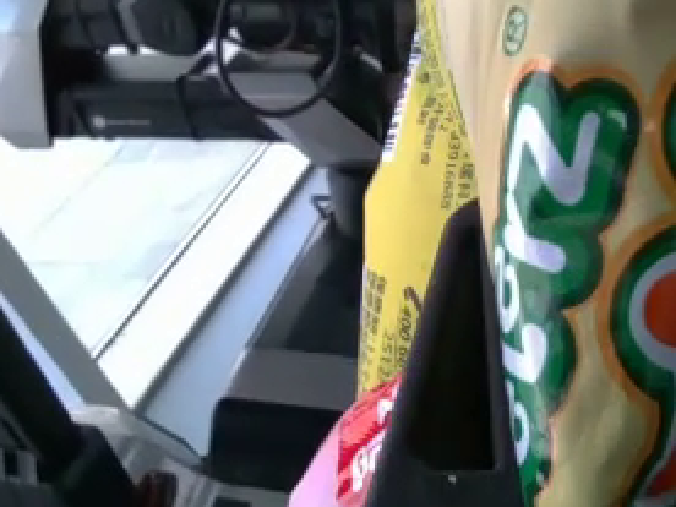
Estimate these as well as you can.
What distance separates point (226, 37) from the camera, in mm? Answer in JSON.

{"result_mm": 597}

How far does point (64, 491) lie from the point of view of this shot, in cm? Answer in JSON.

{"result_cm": 43.3}

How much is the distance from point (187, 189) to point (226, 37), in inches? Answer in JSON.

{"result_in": 82.8}

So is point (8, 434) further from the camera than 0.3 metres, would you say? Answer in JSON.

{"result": true}

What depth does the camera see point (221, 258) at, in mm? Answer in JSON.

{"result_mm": 2330}

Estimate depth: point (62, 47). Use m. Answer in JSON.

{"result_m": 0.671}

